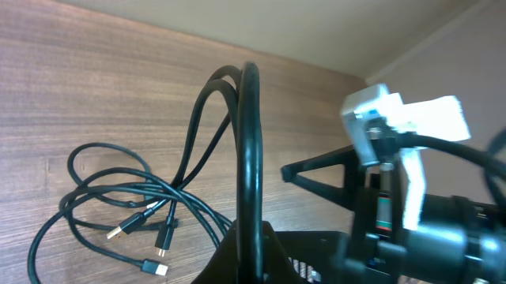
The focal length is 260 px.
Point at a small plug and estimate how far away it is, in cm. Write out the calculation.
Location: (153, 267)
Opposite edges: (143, 265), (167, 271)
Span in the image = sqrt((167 - 143)^2 + (271 - 265)^2) = 25 px
True span ≈ 3.2 cm
Depth = focal length * true span / span in the image = 260 * 3.2 / 25 = 33.3 cm
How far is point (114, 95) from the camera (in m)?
0.403
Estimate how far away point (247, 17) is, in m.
0.566
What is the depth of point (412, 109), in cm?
13.4
